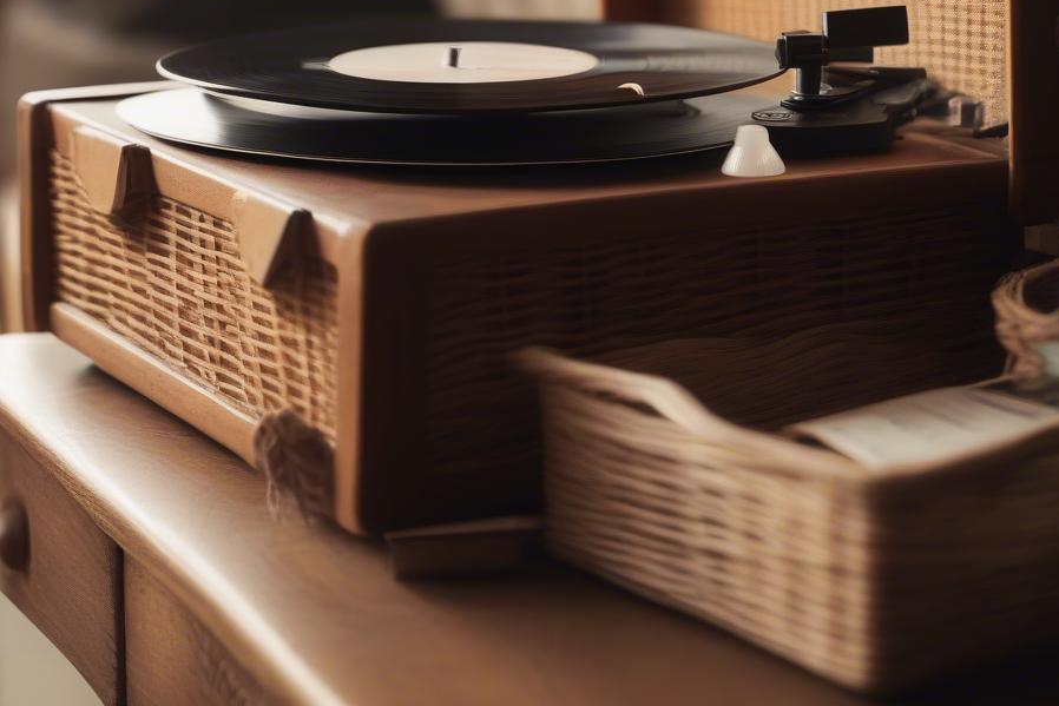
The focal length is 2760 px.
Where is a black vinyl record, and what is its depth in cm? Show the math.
Location: (436, 132)
Opposite edges: (122, 117), (745, 121)
Size in the image = sqrt((745 - 122)^2 + (121 - 117)^2) = 623 px
True size ≈ 28.9 cm
Distance = focal length * true size / size in the image = 2760 * 28.9 / 623 = 128.0 cm
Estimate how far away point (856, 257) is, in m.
1.254
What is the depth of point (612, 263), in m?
1.196
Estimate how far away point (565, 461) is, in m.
1.157
